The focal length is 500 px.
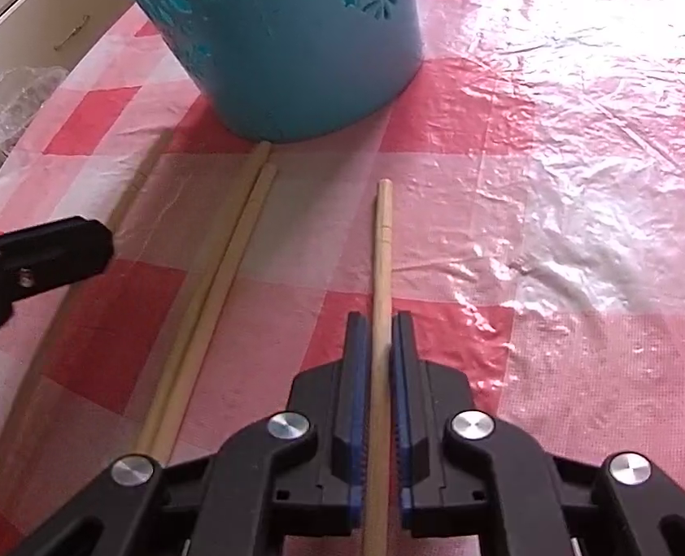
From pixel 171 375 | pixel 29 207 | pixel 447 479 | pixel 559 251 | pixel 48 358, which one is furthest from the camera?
pixel 29 207

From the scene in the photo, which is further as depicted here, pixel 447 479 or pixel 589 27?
pixel 589 27

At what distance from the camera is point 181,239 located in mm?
183

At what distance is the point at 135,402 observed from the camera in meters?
0.149

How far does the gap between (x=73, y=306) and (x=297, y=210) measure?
0.331ft

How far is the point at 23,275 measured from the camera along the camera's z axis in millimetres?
126

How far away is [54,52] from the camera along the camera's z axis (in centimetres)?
101.6

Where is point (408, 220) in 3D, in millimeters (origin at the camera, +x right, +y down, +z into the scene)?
(21, -18, 155)

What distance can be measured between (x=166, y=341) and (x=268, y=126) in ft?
0.299

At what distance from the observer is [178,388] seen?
0.483 feet

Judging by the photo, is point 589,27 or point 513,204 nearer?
point 513,204

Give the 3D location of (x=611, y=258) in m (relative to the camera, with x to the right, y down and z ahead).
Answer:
(0.074, -0.004, 0.124)

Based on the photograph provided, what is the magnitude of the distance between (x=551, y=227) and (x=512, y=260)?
0.016 metres

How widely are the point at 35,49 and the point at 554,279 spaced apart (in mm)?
1284

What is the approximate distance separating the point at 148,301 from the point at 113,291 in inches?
0.81

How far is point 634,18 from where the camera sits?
6.68 inches

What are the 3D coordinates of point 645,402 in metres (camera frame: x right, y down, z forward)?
(0.071, 0.032, 0.101)

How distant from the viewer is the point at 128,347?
0.162 m

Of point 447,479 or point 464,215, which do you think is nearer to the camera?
point 447,479

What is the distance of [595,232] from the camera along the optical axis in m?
0.129

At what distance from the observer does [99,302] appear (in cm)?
17.9

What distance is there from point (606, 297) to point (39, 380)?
19.6 cm

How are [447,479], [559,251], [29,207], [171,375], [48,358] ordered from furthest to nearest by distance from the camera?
[29,207], [48,358], [171,375], [559,251], [447,479]
